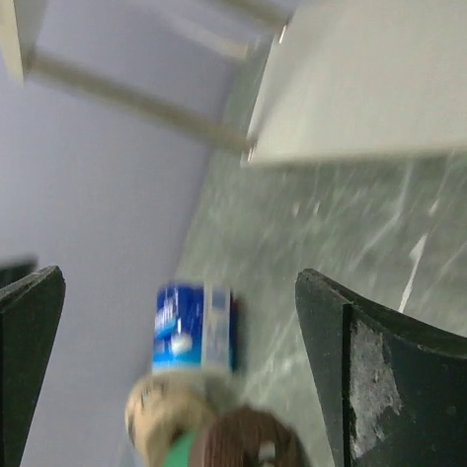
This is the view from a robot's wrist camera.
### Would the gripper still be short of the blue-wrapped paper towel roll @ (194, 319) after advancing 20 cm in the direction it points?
No

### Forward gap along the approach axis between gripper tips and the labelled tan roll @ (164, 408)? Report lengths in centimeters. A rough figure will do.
5 cm

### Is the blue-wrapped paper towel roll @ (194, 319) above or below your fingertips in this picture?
Below

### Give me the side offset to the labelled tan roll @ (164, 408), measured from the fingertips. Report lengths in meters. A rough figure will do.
Left: 0.04 m

